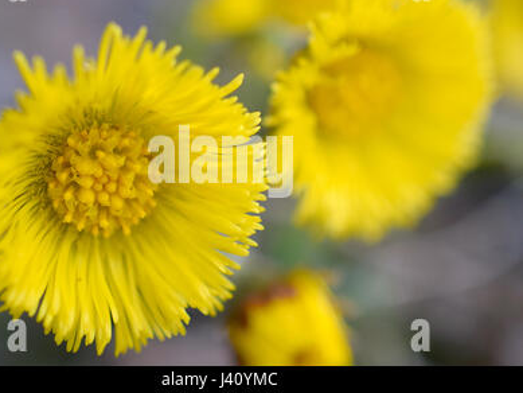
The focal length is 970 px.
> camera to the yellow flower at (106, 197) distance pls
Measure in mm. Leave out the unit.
75
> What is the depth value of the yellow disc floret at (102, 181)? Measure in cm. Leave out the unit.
8
